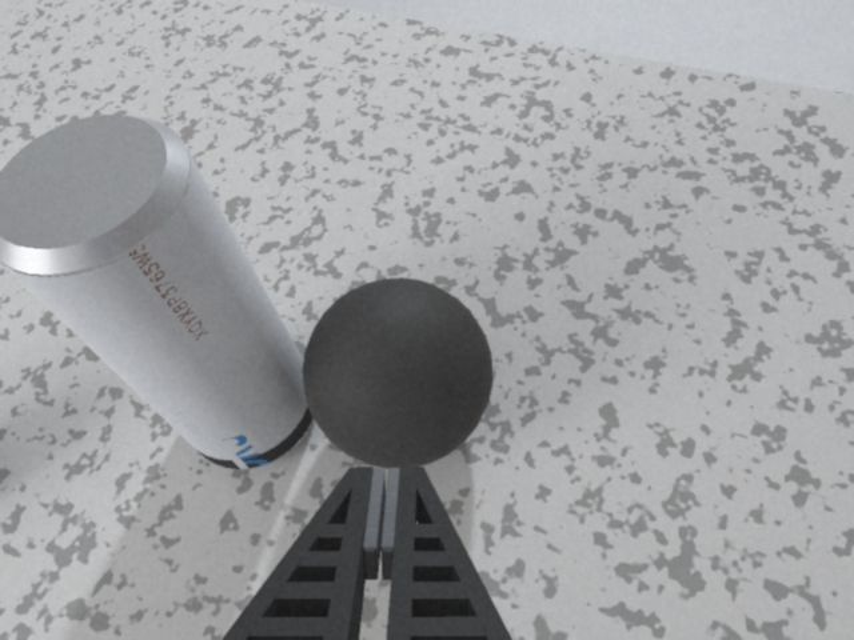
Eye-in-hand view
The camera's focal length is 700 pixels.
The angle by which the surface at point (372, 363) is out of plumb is 67 degrees.
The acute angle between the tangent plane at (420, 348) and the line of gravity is 66 degrees.
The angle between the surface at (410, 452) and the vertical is 8 degrees.
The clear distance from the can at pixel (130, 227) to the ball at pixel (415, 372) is 0.4 centimeters.
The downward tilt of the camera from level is 57 degrees.
